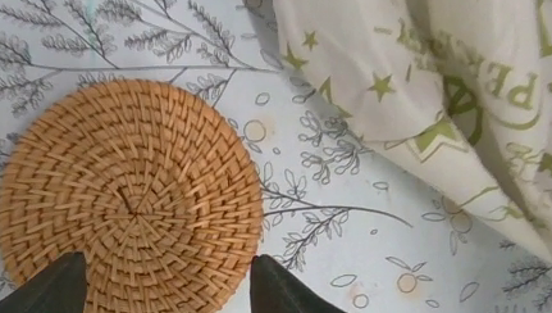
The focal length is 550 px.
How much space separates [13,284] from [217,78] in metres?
0.110

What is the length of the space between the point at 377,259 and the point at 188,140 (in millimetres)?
92

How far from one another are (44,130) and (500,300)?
0.202 m

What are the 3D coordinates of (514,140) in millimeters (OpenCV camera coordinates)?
(77, -5, 199)

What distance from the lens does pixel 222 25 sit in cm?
22.6

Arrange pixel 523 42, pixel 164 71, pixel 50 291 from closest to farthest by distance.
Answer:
pixel 50 291 < pixel 523 42 < pixel 164 71

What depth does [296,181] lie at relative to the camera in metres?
0.227

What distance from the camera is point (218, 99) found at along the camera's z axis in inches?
8.67

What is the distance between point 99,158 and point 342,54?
0.093 meters

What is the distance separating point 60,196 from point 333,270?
4.38 inches

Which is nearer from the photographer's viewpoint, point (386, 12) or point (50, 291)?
point (50, 291)

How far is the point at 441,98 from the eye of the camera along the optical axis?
0.203 m

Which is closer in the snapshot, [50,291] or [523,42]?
[50,291]

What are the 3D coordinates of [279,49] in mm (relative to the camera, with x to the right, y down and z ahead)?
(0, -40, 216)

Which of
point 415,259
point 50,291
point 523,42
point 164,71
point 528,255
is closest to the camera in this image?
point 50,291

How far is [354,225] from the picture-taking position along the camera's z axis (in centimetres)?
23.3

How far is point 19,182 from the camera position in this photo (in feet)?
0.603

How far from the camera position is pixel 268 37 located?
0.232 meters

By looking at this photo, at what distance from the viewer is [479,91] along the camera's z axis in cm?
20.0

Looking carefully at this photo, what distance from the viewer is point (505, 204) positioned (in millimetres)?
208

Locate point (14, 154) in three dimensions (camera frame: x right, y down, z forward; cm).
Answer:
(-9.3, -0.1, 18.4)

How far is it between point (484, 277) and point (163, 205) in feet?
0.469

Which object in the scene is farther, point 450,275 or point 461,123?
point 450,275
